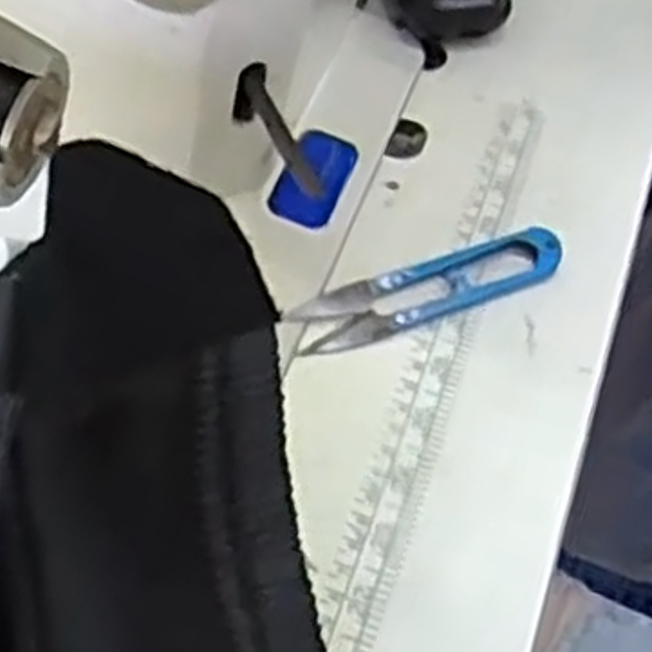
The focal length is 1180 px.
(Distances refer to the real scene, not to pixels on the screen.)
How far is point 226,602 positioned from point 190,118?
0.689 ft

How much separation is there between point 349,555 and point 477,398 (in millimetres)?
88

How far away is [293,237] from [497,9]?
0.554 feet

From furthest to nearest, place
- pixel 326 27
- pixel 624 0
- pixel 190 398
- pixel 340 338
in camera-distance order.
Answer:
1. pixel 624 0
2. pixel 326 27
3. pixel 340 338
4. pixel 190 398

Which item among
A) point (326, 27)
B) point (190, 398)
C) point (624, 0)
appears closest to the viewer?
point (190, 398)

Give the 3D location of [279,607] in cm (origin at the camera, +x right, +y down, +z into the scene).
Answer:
(-1.3, 7.5, 33.0)

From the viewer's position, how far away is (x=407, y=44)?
0.583 metres

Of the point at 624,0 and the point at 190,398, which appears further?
the point at 624,0

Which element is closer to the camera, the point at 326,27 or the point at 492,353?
the point at 492,353

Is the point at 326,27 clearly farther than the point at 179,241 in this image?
Yes

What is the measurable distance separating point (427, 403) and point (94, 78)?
0.182 meters

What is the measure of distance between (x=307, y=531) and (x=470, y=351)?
0.349 ft

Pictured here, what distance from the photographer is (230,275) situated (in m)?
0.361

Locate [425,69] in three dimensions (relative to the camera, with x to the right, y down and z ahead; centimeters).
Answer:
(4.9, -12.7, 57.8)

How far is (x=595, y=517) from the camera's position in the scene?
97.4 cm

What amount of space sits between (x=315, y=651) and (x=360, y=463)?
0.442ft

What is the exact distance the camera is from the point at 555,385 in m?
0.486

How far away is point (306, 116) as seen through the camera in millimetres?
547

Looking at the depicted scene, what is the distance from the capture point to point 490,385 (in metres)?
0.482

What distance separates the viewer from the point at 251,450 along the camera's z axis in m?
0.348

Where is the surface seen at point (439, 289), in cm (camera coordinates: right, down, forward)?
(4.7, -1.6, 49.6)

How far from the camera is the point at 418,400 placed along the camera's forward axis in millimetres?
468

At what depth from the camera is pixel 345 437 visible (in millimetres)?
458
